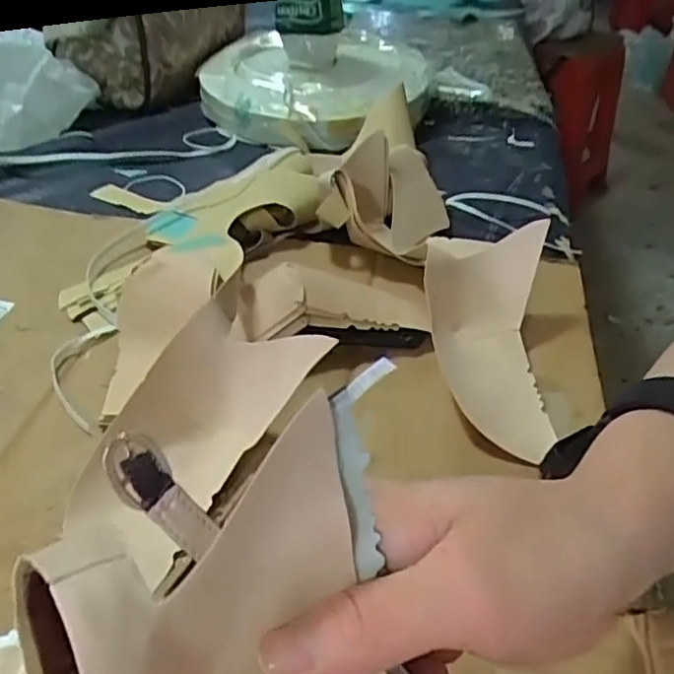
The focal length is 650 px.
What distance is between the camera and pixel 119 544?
28.4 centimetres

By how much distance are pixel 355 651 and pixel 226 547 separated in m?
0.04

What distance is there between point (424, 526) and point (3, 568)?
20.0cm

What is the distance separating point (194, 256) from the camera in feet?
1.27

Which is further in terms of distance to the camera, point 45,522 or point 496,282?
point 496,282

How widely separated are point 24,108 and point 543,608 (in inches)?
22.60

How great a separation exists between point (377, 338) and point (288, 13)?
447mm

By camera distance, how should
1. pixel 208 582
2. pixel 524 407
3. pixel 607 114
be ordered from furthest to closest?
pixel 607 114, pixel 524 407, pixel 208 582

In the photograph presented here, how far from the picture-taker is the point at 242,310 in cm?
36.9

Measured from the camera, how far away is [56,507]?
0.30 metres

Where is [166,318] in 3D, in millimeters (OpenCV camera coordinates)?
(-97, -10, 366)

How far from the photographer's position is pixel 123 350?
0.38 metres

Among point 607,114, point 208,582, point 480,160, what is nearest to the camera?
point 208,582

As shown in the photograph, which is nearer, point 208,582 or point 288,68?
point 208,582

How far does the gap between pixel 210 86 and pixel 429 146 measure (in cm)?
23.0

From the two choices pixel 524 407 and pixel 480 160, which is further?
pixel 480 160

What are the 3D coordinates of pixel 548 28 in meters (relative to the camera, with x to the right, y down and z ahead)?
(0.599, -0.876, 1.837)

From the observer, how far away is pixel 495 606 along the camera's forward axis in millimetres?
159

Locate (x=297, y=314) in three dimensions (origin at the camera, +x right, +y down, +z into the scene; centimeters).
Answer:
(-2.3, -1.3, 37.0)

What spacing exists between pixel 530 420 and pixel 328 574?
0.657 ft

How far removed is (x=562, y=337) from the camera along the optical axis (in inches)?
15.55

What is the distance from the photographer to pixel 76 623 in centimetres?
14.1

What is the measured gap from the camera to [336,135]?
2.031 ft
